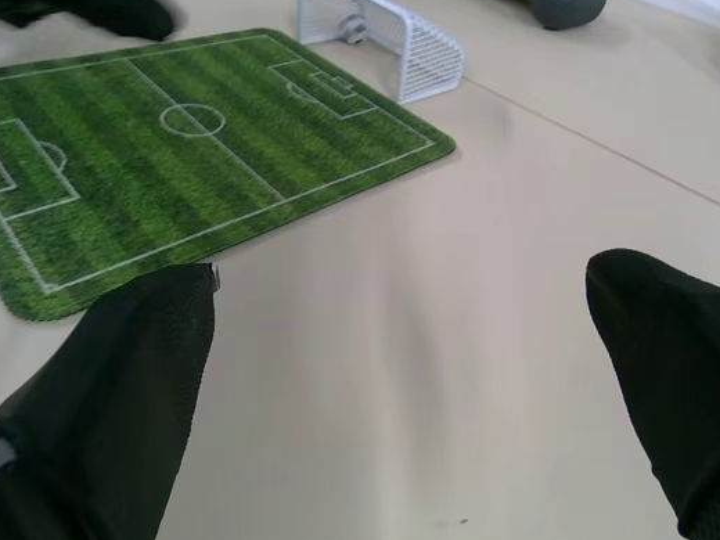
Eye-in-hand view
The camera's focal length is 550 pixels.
How far away does the soccer ball sit from the point where this was shot (cm)? No need to be exact. Answer in JSON. -> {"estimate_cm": 40}
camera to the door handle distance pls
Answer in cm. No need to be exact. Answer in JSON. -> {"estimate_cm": null}
goal visible? Answer in JSON. -> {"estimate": true}
